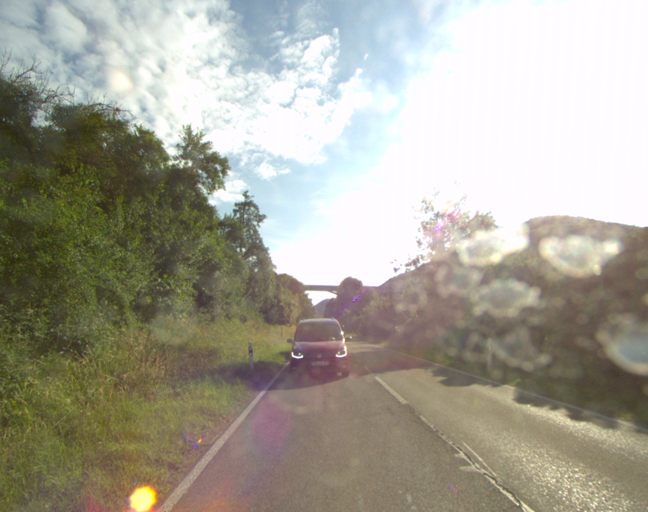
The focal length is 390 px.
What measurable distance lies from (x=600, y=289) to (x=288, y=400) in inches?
424

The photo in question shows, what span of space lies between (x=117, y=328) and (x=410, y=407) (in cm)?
844

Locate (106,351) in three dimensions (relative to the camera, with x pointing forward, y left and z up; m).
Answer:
(8.08, 4.69, -2.07)

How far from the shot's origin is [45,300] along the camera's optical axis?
7.35m

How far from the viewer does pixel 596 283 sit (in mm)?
12644

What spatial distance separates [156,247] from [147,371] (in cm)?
766

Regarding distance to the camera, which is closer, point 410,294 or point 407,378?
point 407,378

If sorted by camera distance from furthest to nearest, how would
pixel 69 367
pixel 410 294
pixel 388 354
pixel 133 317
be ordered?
pixel 410 294, pixel 388 354, pixel 133 317, pixel 69 367

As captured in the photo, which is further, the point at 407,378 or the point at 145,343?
the point at 407,378

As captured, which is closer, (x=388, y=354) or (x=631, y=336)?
(x=631, y=336)

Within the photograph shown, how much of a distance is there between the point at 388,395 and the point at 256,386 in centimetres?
354

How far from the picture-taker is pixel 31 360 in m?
6.48

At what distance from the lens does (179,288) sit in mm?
15271

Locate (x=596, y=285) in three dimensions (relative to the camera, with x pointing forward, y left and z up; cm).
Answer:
(1260, -879, -102)

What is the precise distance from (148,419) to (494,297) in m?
15.8

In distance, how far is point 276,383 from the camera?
10.9m

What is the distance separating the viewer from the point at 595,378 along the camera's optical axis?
451 inches

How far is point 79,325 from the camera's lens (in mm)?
7679

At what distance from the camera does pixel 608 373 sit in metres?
10.7

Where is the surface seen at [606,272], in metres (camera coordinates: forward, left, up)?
(11.18, -8.04, -0.54)

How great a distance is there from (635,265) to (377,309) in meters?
36.7

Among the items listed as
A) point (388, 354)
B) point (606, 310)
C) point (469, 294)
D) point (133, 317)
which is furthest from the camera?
point (469, 294)

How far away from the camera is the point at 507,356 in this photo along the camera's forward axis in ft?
57.5
